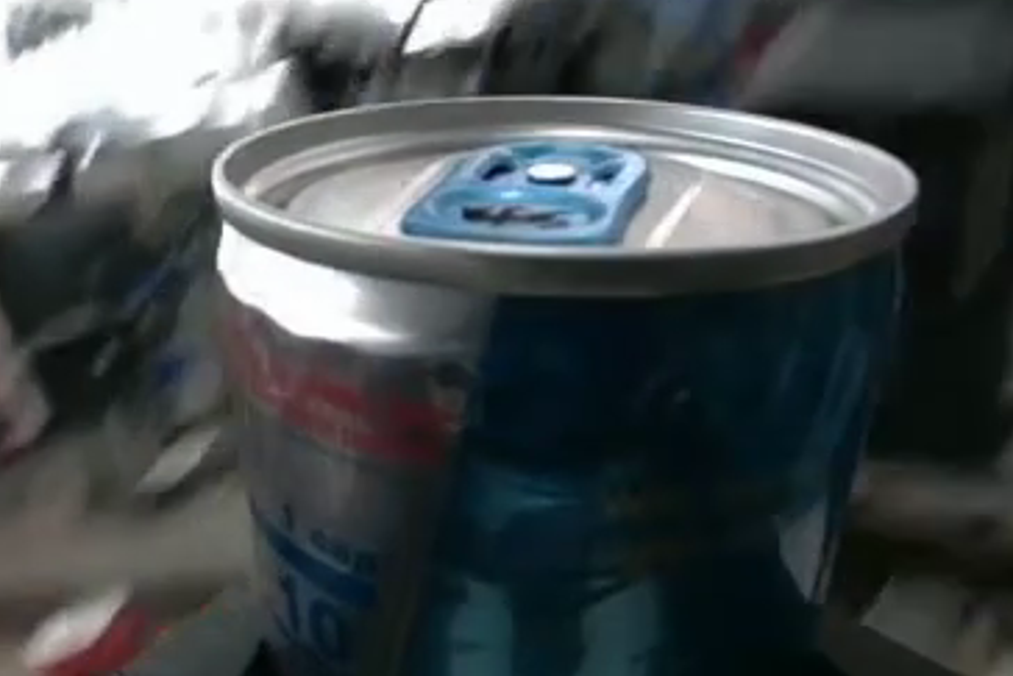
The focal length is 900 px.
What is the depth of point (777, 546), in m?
0.069
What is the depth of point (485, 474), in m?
0.063
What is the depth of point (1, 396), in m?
4.079
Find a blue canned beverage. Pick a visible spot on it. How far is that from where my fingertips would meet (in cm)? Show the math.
Where the fingertips would meet: at (514, 602), depth ≈ 11.0 cm
Blue canned beverage: at (563, 287), depth ≈ 5.6 cm
Ahead = object depth - fingertip depth = 5.6 - 11.0 = -5.4 cm
Right of the fingertips ≈ -0.2 cm
Down from the fingertips ≈ -2.9 cm
Straight-line distance = √(ahead² + right² + down²) = √((-5.4)² + (-0.2)² + (-2.9)²) = 6.1 cm
